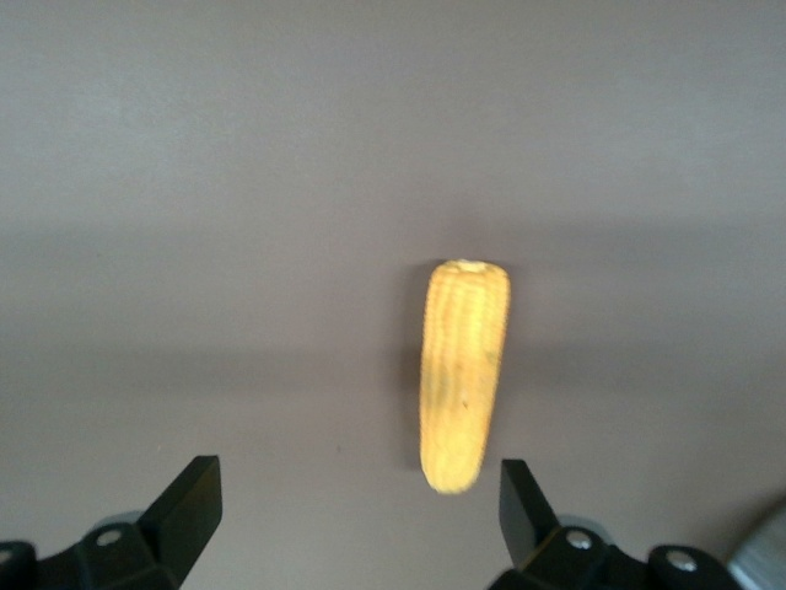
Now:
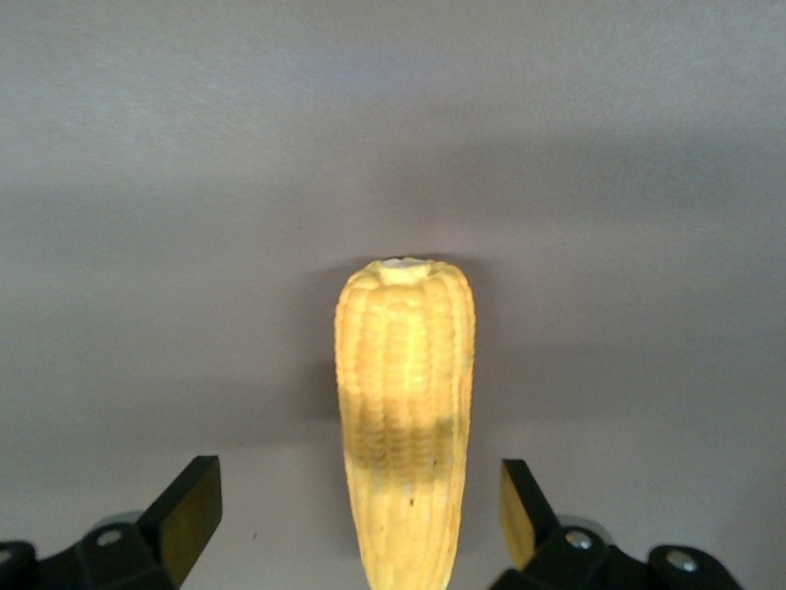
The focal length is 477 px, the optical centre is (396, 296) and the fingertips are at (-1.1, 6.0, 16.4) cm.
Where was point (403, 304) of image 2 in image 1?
[474, 281]
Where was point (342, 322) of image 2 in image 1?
[436, 291]
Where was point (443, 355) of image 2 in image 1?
[493, 313]
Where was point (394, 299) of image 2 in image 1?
[470, 278]
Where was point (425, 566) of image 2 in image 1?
[468, 455]
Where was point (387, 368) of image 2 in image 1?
[462, 317]
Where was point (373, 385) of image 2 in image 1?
[453, 327]
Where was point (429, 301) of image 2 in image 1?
[488, 281]
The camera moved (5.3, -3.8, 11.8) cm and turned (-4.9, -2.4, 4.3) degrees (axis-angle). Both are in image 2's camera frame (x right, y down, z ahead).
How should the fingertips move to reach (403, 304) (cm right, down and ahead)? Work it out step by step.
In image 1: (474, 281)
Lens distortion: small
Without the rotation = (474, 281) rotated by (4.9, 2.4, -4.3) degrees = (492, 233)
Shift in x = 492 − 403 = 89 px
Pixels from centre = 492 − 396 = 96 px
Depth = (focal length × move right − pixels from centre × move ahead) ÷ shift = (477 × 5.3 − 96 × 11.8) ÷ 89 = (2528.1 − 1132.8) ÷ 89 = 1395.3 ÷ 89 = 15.7 cm
Right of the camera = (x − centre x) × depth ÷ focal length = (403 − 396) × 15.7 ÷ 477 = 0.2 cm
Down from the camera = (y − centre y) × depth ÷ focal length = (304 − 296) × 15.7 ÷ 477 = 0.3 cm
From the fingertips = (right, down, depth) − fingertips = (0.2, 0.3, 15.7) − (-1.1, 6.0, 16.4) = (1.3, -5.7, -0.7) cm
Between the fingers? no
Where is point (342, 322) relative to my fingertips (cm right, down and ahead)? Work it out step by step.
In image 1: (436, 291)
Lens distortion: small
Without the rotation = (436, 291) rotated by (4.9, 2.4, -4.3) degrees = (454, 246)
Shift in x = 454 − 342 = 112 px
Pixels from centre = 454 − 396 = 58 px
Depth = (focal length × move right − pixels from centre × move ahead) ÷ shift = (477 × 5.3 − 58 × 11.8) ÷ 112 = (2528.1 − 684.4) ÷ 112 = 1843.7 ÷ 112 = 16.5 cm
Right of the camera = (x − centre x) × depth ÷ focal length = (342 − 396) × 16.5 ÷ 477 = -1.9 cm
Down from the camera = (y − centre y) × depth ÷ focal length = (322 − 296) × 16.5 ÷ 477 = 0.9 cm
From the fingertips = (right, down, depth) − fingertips = (-1.9, 0.9, 16.5) − (-1.1, 6.0, 16.4) = (-0.8, -5.1, 0.1) cm
Between the fingers? no
